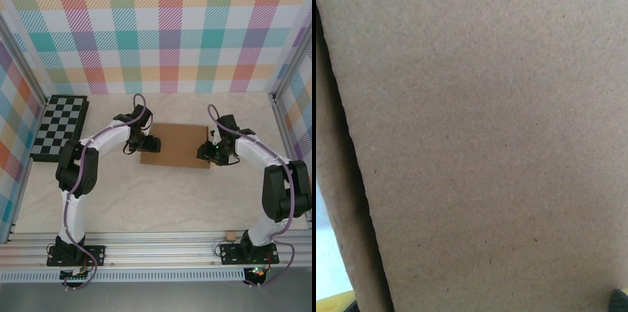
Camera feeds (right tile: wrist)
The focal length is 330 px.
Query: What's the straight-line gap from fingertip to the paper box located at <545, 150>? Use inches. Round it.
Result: 2
